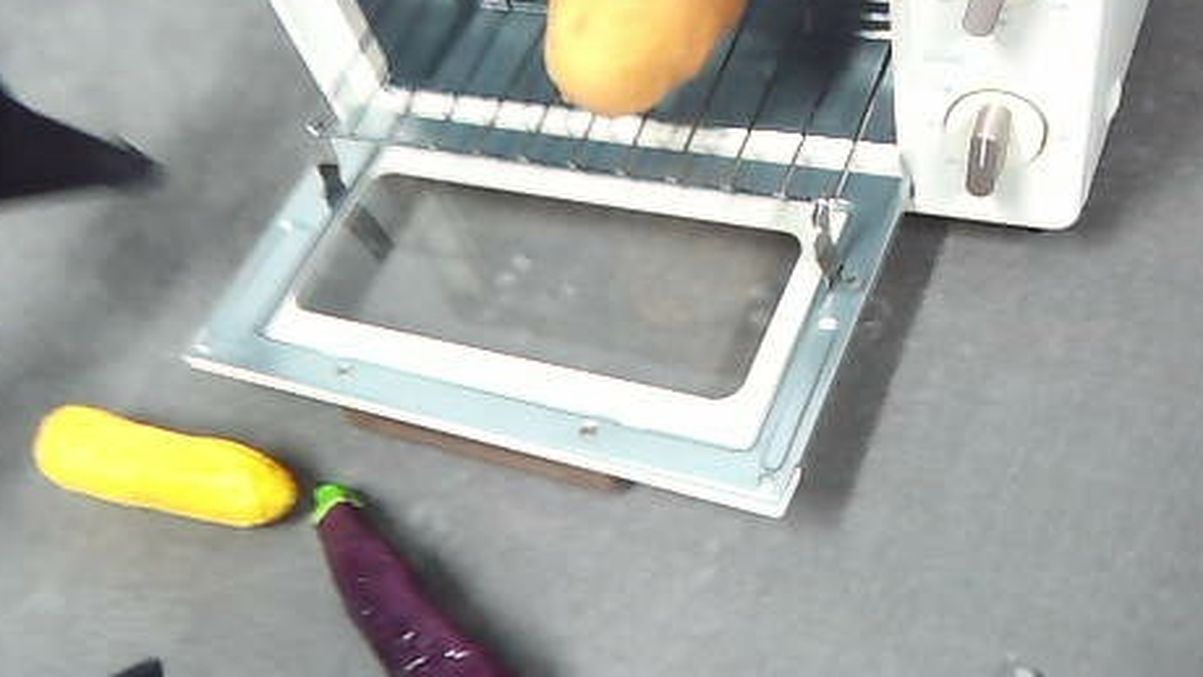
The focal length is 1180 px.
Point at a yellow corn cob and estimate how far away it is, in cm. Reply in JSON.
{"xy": [163, 471], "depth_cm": 52.4}
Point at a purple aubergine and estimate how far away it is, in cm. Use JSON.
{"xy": [424, 641], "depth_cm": 44.0}
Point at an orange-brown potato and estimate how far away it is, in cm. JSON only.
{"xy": [647, 9], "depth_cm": 43.9}
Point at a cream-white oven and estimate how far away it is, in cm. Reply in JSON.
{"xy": [1078, 103], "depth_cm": 41.8}
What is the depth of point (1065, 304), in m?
0.489
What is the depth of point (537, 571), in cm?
48.8
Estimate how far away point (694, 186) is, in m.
0.540
